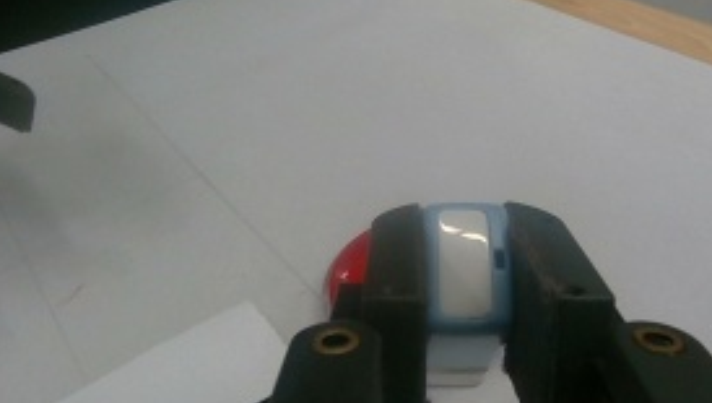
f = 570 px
The image puts the spot at pixel <105, 276> at a depth of 27.1 cm.
Taking depth into account, the spot at pixel <227, 40> and the spot at pixel <105, 276> are 23.4 cm apart.
Relative to the camera, the spot at pixel <227, 40> sits at a depth of 44.4 cm.
For the spot at pixel <203, 115> versus the spot at pixel <318, 318>, the deeper object is the spot at pixel <203, 115>.
The spot at pixel <432, 102> sits 35.1 cm from the camera.
The spot at pixel <469, 61> has a depth from the camera of 38.5 cm.
Measured from the camera, the spot at pixel <261, 388> is 21.5 cm away.
The Euclidean distance from the spot at pixel <261, 388> to the spot at pixel <318, 318> measures 3.7 cm.
